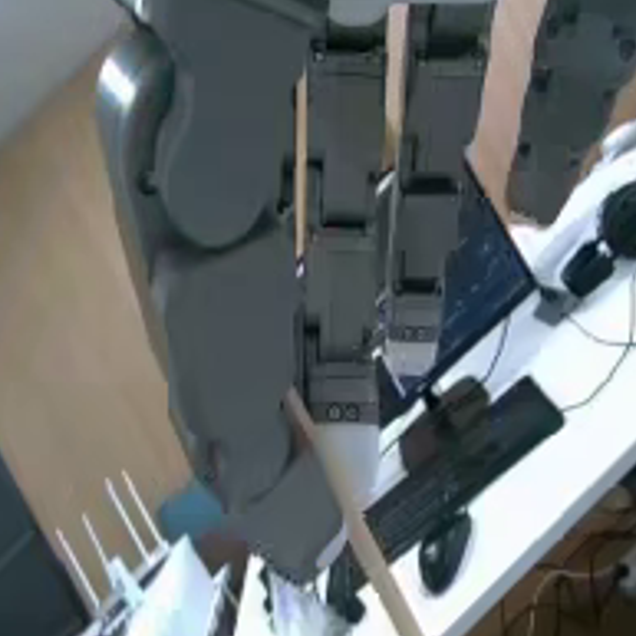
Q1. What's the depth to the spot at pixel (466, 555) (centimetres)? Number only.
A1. 60.6

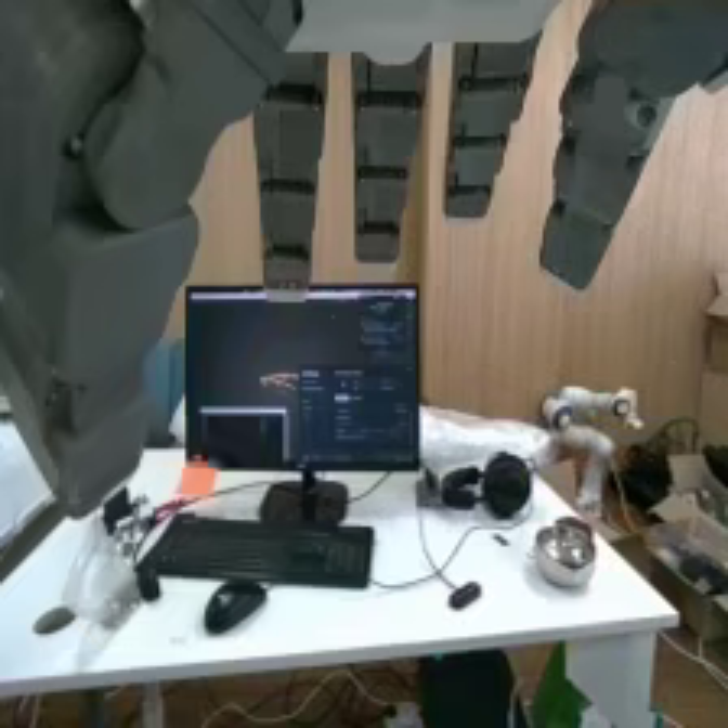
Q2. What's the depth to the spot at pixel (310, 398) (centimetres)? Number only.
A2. 102.7

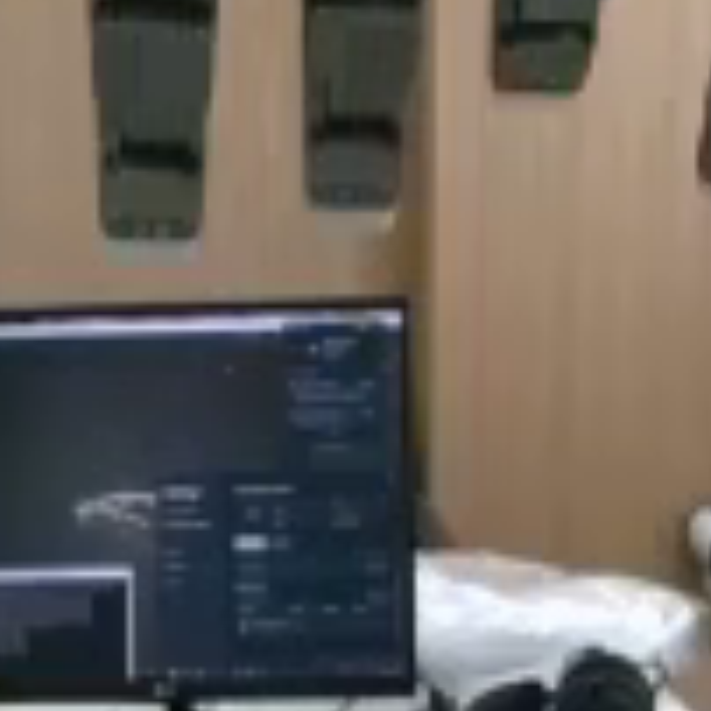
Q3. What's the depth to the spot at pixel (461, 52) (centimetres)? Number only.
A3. 259.3

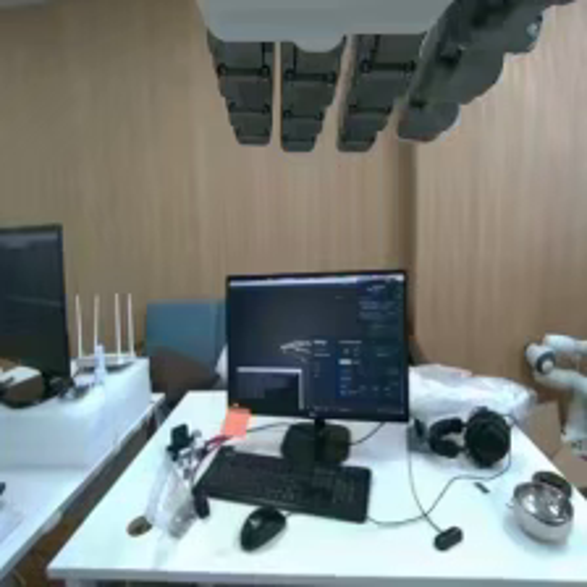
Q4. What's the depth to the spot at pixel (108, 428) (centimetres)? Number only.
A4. 112.3

